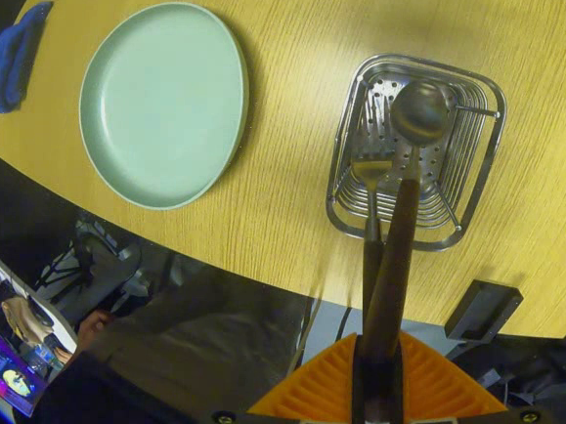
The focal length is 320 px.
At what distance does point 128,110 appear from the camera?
0.294 metres

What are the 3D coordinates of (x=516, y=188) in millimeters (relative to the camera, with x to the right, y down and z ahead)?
(192, -24, 215)

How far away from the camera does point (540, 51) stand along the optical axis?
0.162 meters

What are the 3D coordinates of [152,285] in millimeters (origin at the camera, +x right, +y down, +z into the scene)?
(-679, 411, 1499)

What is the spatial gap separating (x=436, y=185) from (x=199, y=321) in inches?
18.60

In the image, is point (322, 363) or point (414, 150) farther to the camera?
point (414, 150)

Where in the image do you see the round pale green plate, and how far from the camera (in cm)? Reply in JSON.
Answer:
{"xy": [163, 104], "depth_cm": 28.1}

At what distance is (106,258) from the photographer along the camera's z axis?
1.294 metres

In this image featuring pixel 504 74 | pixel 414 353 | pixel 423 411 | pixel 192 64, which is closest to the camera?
pixel 423 411

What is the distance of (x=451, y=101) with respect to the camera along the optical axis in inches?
8.07

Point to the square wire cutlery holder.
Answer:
[486,142]

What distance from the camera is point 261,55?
0.241 metres

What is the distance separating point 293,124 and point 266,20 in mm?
110

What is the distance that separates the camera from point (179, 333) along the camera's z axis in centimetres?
47.1

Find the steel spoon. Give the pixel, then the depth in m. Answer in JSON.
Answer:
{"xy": [419, 112], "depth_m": 0.210}

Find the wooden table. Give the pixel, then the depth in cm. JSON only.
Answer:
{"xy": [521, 43], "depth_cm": 16.6}

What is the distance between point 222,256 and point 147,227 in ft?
0.349

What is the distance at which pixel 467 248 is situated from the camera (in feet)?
0.824

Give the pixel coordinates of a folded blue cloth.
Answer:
[12, 58]

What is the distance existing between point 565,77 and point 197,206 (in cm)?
36.9

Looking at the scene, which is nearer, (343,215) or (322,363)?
(322,363)

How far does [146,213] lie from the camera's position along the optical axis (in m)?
0.354
